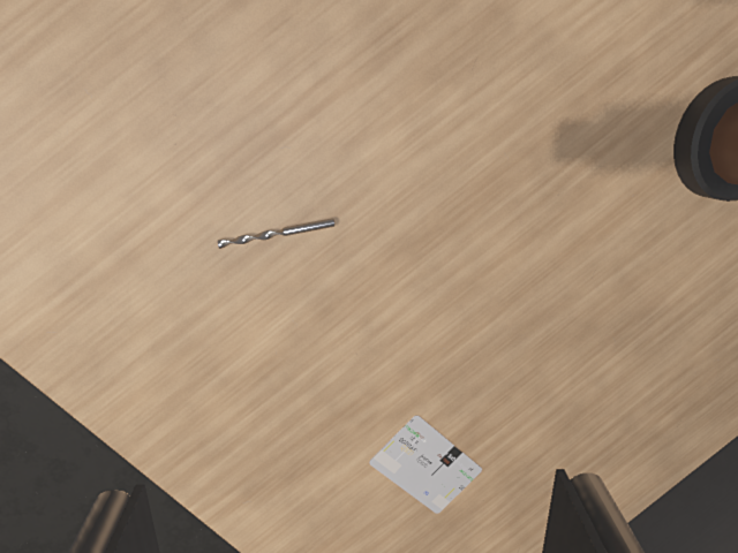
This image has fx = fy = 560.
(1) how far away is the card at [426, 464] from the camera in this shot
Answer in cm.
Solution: 44.6
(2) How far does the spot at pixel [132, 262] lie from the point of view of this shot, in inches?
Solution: 13.6
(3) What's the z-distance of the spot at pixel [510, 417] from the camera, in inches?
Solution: 17.9
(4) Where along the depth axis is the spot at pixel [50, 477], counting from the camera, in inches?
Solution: 48.7
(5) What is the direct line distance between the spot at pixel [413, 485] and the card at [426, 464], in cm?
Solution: 2.1
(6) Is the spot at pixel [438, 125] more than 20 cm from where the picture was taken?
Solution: Yep.
